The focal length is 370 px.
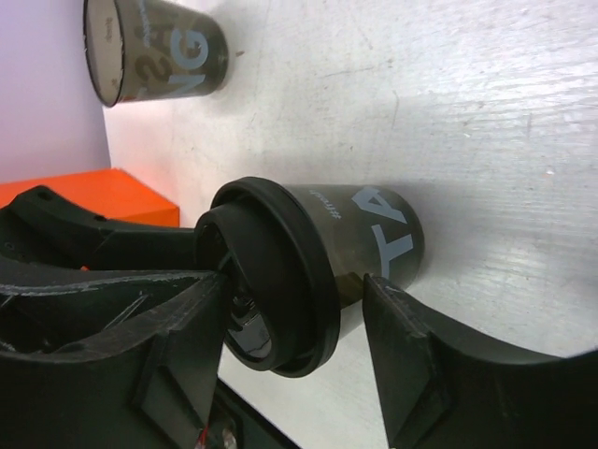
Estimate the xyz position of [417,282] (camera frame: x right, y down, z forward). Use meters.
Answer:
(0.069, 0.034, 0.211)

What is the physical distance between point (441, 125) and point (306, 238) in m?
0.10

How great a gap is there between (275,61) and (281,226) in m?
0.18

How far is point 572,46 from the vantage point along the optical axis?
0.14 metres

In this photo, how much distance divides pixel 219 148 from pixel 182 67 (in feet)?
0.28

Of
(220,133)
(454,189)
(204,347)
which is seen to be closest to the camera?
(204,347)

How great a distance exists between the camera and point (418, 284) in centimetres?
21.0

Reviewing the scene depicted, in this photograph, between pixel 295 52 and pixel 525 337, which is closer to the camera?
pixel 525 337

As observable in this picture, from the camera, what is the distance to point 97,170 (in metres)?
0.55

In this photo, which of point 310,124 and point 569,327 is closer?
point 569,327

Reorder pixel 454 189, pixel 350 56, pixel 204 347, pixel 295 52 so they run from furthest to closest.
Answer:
pixel 295 52, pixel 350 56, pixel 454 189, pixel 204 347

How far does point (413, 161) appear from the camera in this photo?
0.20 meters

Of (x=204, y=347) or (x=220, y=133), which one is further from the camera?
(x=220, y=133)

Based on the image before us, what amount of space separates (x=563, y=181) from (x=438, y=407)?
0.12 meters

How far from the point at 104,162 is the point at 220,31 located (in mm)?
403

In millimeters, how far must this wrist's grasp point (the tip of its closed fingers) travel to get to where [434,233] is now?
92

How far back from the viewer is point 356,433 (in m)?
0.27

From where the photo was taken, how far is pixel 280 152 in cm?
28.1

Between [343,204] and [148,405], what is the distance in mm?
113

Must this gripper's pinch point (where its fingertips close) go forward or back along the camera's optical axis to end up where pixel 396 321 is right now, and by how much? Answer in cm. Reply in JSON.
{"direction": "back", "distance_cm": 4.7}

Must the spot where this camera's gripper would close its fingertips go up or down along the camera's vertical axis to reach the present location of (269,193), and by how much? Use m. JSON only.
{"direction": "up", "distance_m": 0.030}

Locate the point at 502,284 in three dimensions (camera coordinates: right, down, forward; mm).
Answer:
(99, 30, 175)

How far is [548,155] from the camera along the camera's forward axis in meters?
0.15

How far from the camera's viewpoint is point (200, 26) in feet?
0.93

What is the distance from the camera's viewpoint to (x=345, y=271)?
0.15 meters

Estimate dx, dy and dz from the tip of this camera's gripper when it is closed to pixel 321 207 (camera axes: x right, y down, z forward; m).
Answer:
(0.013, -0.025, 0.002)

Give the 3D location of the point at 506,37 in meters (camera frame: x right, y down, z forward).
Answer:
(0.090, -0.080, 0.157)
